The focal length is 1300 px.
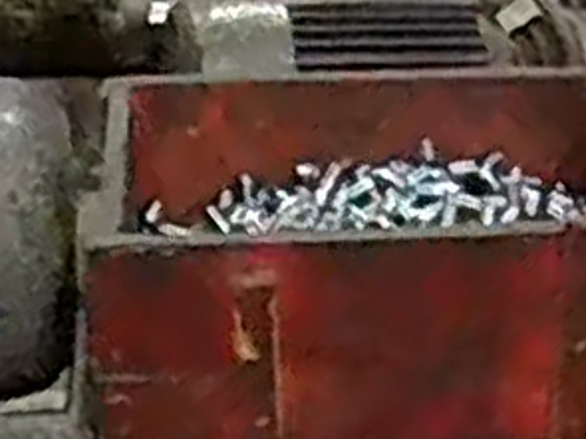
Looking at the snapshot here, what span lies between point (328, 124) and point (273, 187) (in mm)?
58

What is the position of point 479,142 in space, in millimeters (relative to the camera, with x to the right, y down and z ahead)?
(127, -53, 888)

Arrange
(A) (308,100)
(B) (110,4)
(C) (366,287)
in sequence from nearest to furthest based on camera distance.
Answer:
(C) (366,287) < (A) (308,100) < (B) (110,4)

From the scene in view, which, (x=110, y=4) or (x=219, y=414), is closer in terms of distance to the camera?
(x=219, y=414)

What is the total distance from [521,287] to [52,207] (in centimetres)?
26.0

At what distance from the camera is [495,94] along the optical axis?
886mm

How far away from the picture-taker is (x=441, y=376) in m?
0.701

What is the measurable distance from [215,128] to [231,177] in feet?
0.120

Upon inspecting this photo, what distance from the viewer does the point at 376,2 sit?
3.636 feet

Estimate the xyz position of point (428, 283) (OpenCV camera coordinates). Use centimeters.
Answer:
(6.9, 3.3, 66.8)

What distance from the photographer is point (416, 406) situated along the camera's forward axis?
27.89 inches

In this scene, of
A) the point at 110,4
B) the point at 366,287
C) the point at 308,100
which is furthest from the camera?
the point at 110,4

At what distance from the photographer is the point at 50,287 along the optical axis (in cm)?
72.5

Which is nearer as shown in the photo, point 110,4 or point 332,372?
point 332,372

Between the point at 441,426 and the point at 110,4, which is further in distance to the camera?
the point at 110,4

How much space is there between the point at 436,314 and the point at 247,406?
112 mm

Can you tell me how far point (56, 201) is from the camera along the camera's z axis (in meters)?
0.725

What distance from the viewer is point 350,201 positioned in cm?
83.6

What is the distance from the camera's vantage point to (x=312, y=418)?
2.300 ft

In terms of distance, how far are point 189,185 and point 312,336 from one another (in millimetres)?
238

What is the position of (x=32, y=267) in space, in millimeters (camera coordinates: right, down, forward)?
(-144, 26, 721)

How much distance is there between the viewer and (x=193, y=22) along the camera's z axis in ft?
3.511

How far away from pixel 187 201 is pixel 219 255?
0.755 ft
